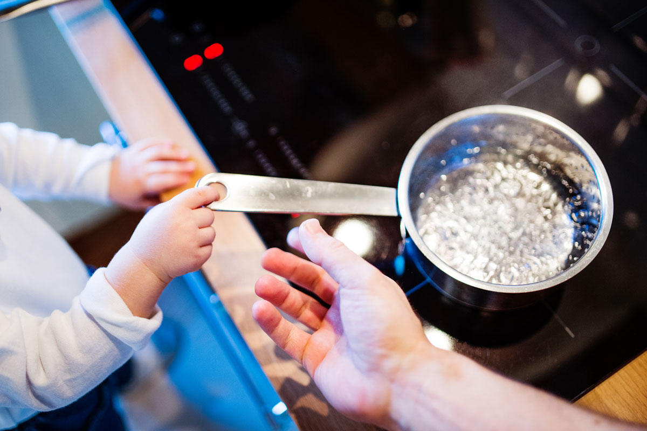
the saucepan, width
about 0.15 m
For a two-finger grasp, how wide is the pot rim?
about 0.16 m
What is the length of the saucepan handle at its widest or tallest, whichever is longer?
about 0.15 m
Give the depth of the pot rim relative to the camera.
about 0.47 m
